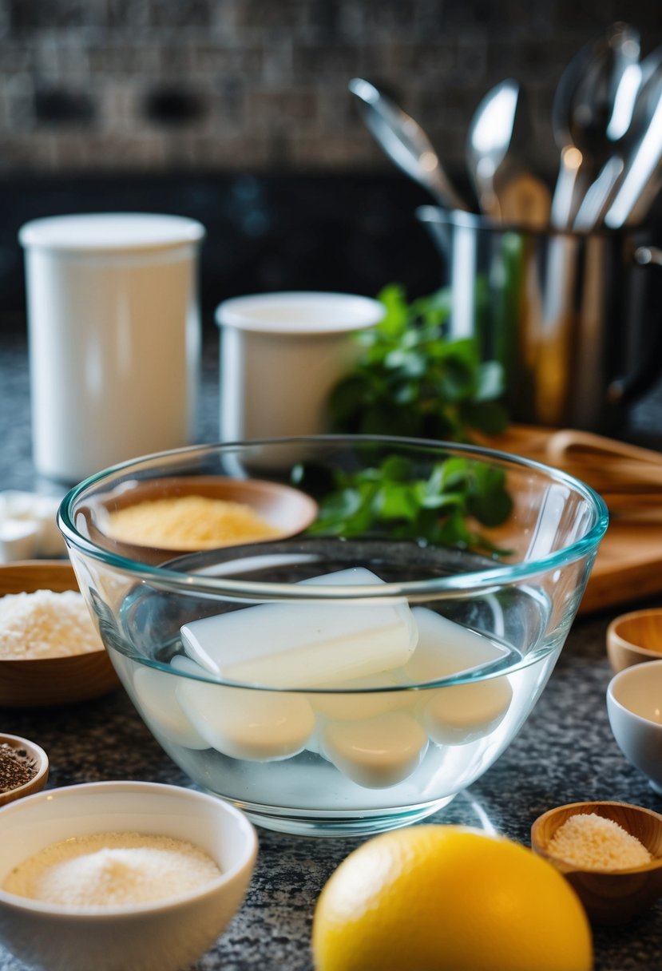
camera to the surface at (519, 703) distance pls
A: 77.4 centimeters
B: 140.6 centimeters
A
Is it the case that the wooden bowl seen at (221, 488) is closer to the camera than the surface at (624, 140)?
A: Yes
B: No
A
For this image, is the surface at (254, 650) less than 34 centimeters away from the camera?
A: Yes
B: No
B
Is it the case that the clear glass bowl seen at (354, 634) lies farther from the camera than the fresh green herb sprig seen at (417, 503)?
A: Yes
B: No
B
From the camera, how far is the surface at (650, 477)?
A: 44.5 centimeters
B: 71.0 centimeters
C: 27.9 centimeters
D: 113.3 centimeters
D
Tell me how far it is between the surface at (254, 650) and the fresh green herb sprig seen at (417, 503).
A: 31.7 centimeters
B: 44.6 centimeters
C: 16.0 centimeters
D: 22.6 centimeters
D
